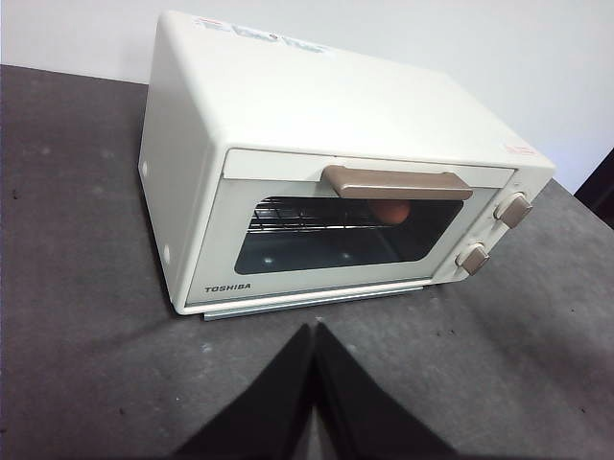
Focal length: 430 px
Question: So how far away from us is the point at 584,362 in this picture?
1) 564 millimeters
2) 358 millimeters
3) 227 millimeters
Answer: 1

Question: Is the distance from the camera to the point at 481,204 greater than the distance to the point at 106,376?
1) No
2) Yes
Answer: 2

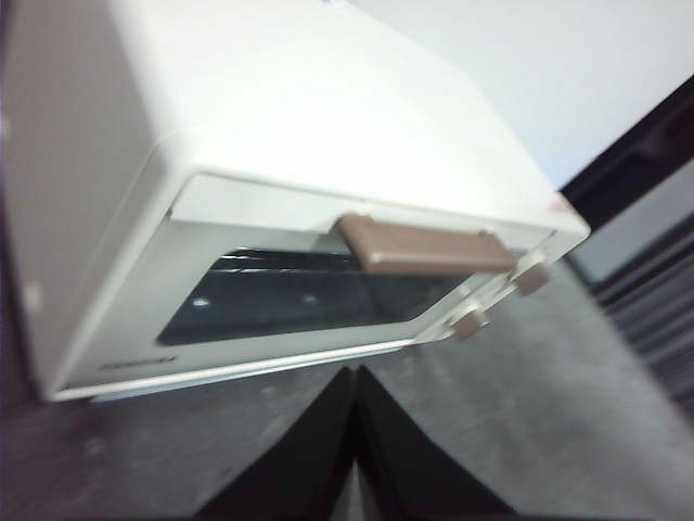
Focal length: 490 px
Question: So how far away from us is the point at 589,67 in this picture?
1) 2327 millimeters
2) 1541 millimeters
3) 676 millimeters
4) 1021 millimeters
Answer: 4

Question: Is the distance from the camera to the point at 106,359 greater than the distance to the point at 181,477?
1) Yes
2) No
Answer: 2

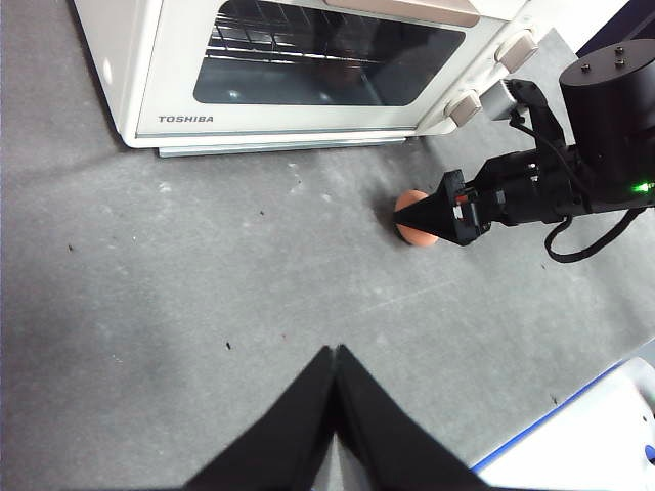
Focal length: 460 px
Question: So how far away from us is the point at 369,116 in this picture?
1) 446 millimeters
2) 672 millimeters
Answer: 1

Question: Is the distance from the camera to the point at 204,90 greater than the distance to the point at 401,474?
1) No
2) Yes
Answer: 2

